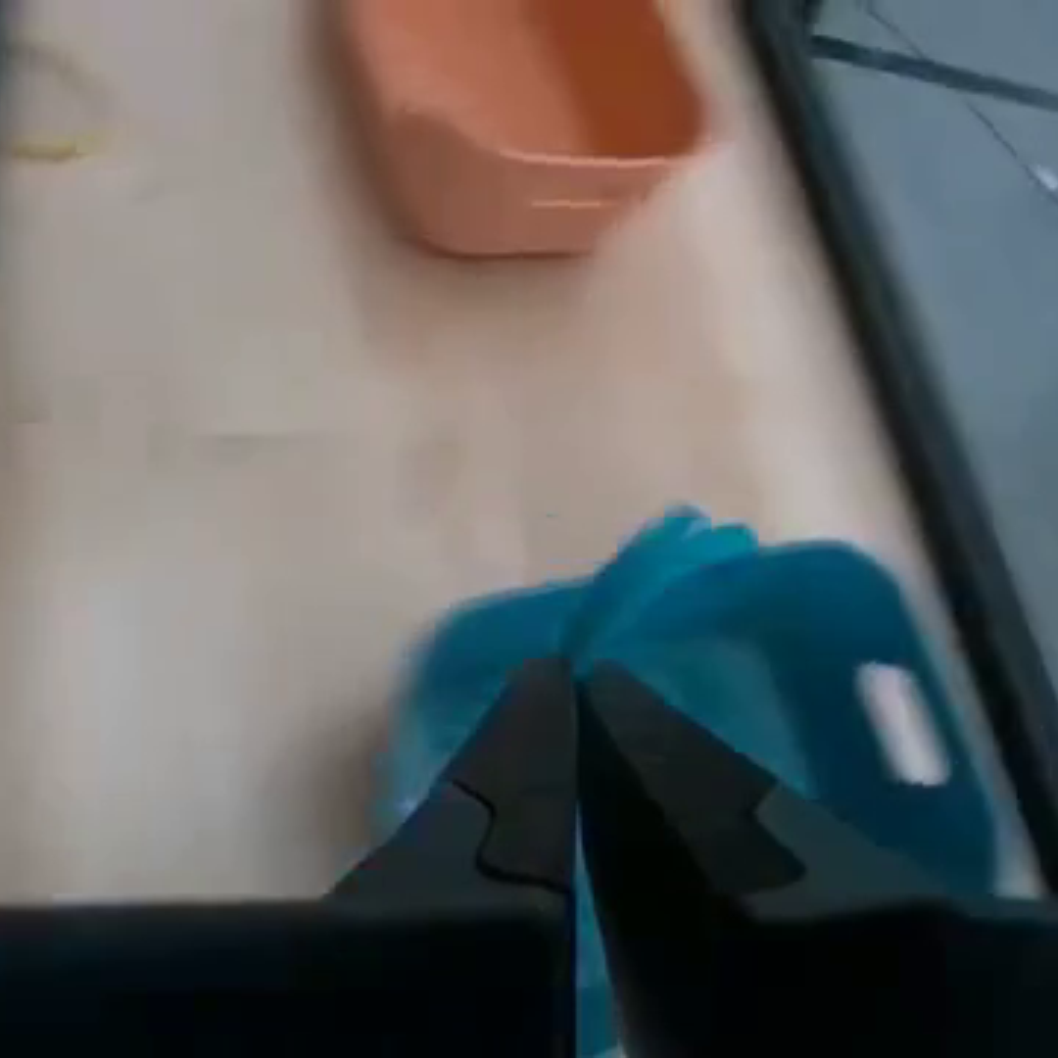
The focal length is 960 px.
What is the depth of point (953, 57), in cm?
234.2
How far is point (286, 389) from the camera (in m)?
0.28
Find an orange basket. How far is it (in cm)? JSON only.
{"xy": [530, 101], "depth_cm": 35.8}
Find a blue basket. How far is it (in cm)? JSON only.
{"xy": [747, 627], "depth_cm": 28.6}
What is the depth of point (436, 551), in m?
0.28
